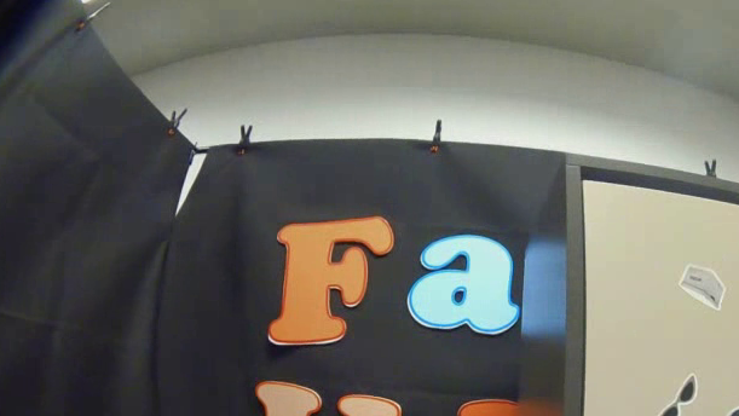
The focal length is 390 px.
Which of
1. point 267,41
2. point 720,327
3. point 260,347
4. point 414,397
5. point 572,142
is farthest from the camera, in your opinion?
point 267,41

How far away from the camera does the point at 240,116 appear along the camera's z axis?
75.83 inches

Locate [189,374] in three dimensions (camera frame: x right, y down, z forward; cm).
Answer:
(-44.4, 37.1, 74.0)

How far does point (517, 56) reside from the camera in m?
1.82

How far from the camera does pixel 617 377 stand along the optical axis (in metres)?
0.22

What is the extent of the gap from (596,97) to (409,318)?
1.60 metres

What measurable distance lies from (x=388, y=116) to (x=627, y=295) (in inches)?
62.20

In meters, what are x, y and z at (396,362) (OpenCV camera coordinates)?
(0.037, 0.319, 0.662)

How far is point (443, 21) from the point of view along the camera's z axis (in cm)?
195.5

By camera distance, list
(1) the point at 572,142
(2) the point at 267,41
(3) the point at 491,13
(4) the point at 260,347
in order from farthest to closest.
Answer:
(2) the point at 267,41 → (3) the point at 491,13 → (1) the point at 572,142 → (4) the point at 260,347

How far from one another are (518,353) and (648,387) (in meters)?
0.44

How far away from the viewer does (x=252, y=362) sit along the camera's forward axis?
740 mm

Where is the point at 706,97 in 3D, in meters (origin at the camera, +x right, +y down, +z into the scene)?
(1.752, -0.877, 1.503)

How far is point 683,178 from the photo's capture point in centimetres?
29.2

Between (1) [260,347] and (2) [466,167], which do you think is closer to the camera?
(1) [260,347]

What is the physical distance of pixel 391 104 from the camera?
176.8 cm

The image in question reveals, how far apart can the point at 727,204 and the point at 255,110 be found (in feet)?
6.58

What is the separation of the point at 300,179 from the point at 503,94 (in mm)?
1177

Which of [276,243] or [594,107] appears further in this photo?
[594,107]

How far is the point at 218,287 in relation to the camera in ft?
2.76

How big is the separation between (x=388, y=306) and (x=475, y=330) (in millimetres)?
180

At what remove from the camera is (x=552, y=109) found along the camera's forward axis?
5.278 feet

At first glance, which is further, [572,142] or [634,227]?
[572,142]
